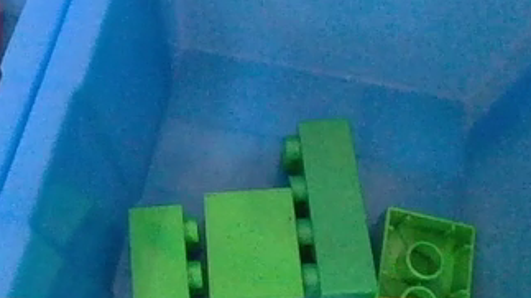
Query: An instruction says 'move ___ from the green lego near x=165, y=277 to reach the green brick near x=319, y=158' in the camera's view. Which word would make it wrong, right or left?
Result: left
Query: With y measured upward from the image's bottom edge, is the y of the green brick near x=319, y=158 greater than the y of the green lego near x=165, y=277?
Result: yes
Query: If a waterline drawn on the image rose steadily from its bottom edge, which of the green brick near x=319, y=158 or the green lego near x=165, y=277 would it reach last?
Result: the green brick
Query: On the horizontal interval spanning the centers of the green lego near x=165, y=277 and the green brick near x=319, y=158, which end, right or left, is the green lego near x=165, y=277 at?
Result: left
